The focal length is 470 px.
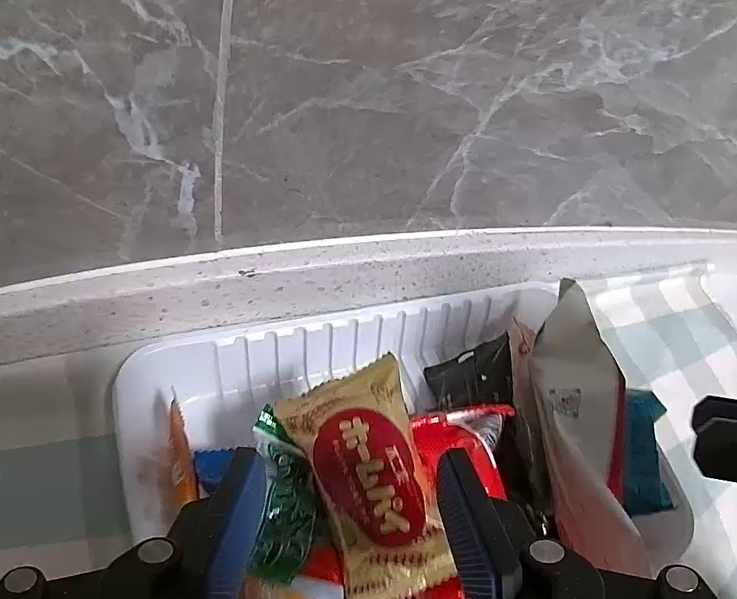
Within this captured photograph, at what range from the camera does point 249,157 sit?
0.627 ft

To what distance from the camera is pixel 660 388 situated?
31.4 centimetres

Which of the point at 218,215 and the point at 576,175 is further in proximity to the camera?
the point at 576,175

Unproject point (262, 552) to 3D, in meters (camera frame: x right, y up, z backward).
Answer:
(-0.034, -0.081, -0.134)

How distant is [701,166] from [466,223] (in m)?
0.24

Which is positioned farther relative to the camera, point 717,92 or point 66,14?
point 717,92

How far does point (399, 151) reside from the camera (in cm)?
21.9

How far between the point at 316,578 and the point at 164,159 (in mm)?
169

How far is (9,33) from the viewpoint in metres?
0.11

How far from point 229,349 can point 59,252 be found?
97mm

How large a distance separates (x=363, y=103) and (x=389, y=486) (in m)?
0.15

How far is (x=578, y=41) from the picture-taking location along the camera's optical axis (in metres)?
0.20

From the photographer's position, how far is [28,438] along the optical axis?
0.618ft

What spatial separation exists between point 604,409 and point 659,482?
6.0 cm

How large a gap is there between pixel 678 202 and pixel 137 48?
411 millimetres

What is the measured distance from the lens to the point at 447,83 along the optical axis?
19.7 centimetres

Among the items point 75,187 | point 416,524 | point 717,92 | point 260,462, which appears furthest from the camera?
point 717,92

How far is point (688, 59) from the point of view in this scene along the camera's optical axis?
22.2 cm

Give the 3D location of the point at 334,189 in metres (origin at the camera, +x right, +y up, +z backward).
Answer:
(-0.016, 0.053, -0.223)

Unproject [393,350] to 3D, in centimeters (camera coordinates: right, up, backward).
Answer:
(1.5, -2.9, -27.1)

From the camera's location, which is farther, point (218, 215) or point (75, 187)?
point (218, 215)

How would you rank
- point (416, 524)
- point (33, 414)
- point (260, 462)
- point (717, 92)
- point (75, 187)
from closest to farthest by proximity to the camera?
point (260, 462) < point (416, 524) < point (75, 187) < point (33, 414) < point (717, 92)

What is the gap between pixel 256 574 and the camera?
0.13 meters
